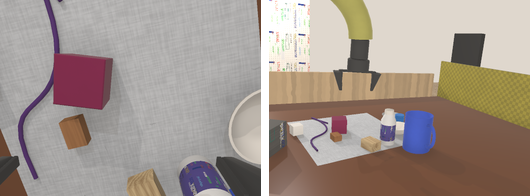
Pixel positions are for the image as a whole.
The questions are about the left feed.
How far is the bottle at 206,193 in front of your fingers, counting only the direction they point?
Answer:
It's 77 mm.
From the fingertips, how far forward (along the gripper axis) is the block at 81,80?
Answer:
Estimated 106 mm.
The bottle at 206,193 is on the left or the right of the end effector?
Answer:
Right, that's it.
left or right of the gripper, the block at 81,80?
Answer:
That's left.
